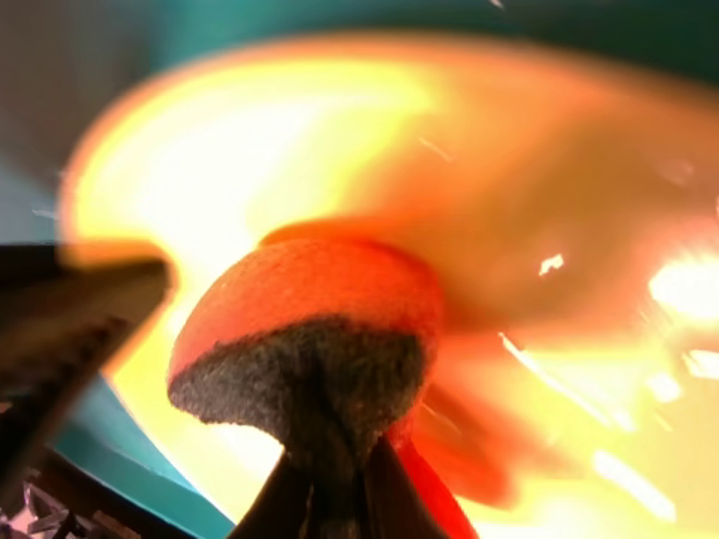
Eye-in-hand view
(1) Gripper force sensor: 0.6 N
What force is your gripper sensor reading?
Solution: 0.6 N
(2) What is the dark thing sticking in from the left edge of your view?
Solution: Probably one of my gripper fingers
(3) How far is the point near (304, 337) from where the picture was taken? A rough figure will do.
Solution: 79 mm
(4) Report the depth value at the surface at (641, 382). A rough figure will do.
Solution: 87 mm
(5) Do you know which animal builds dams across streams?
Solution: The beaver
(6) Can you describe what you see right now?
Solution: I see a blurry close-up of a shiny orange and yellow surface with bright reflections, with a rounded red and dark grey object in front of it and a dark shape at the left edge.
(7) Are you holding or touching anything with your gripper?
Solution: I can't tell for sure, because the view is too close and blurry to show clear contact.
